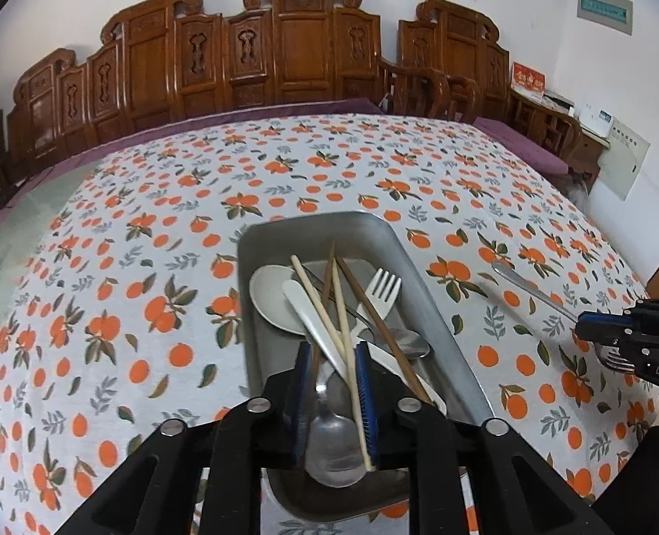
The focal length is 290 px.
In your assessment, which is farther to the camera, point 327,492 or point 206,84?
point 206,84

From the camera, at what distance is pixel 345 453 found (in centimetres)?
14.7

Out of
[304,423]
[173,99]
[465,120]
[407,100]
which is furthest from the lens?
[173,99]

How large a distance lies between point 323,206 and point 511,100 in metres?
1.59

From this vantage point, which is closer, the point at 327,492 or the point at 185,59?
the point at 327,492

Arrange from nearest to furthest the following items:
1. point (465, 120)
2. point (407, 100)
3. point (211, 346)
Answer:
point (211, 346)
point (465, 120)
point (407, 100)

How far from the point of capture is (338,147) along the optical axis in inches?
18.57

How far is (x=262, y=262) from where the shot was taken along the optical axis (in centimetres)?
23.1

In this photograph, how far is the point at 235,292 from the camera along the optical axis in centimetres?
24.3

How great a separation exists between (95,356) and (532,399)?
1.237 feet

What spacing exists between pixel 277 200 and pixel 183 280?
15.3 centimetres

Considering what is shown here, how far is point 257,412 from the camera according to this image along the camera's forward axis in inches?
2.90

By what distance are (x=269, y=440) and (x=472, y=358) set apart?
192mm

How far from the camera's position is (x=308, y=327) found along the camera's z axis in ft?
0.63

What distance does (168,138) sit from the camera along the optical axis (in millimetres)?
546

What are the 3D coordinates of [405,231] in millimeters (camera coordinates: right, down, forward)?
(84, -41, 311)

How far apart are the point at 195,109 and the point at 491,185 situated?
1.19 meters

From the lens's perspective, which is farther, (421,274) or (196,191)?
(196,191)

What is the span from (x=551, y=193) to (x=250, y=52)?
1.22 m

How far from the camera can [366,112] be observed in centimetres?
101.1

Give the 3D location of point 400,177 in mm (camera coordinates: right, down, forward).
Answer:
(104, -134, 401)

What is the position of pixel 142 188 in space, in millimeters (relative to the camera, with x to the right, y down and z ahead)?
(-301, -130, 379)

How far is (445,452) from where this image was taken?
5.4cm
